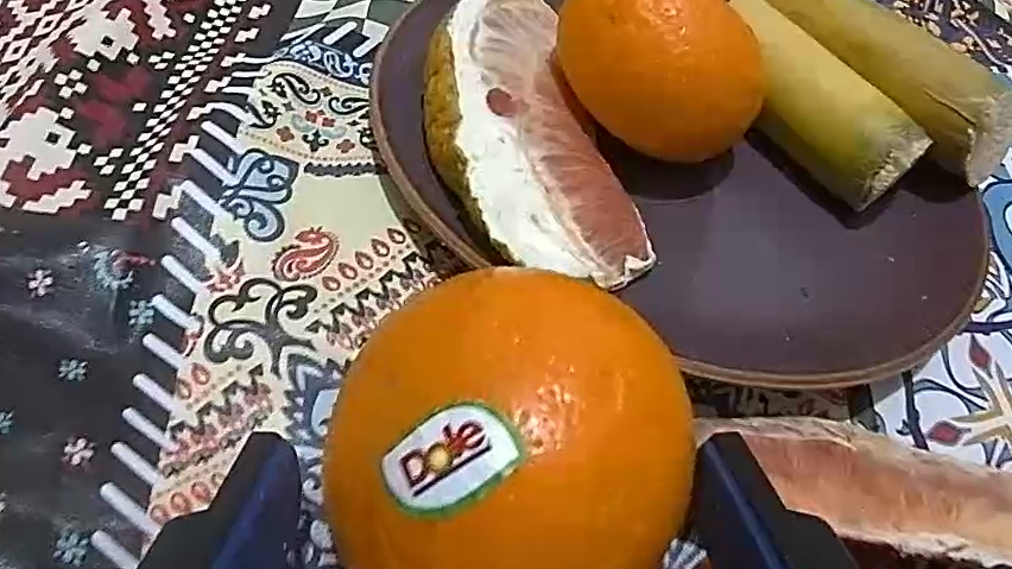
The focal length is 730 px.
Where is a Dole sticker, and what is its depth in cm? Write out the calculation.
Location: (459, 449)
Opposite edges: (421, 422), (476, 496)
Span in the image = √((476 − 421)² + (496 − 422)²) = 92 px
Real span ≈ 1.3 cm
Depth = focal length × real span / span in the image = 730 × 1.3 / 92 = 10.3 cm
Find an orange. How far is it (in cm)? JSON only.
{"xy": [511, 423], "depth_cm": 9.8}
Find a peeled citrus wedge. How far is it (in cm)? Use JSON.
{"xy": [505, 127], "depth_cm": 17.2}
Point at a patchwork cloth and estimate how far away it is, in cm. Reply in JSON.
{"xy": [56, 219], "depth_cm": 15.6}
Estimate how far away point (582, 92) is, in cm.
18.9
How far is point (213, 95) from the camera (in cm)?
19.2
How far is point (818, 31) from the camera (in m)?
0.221
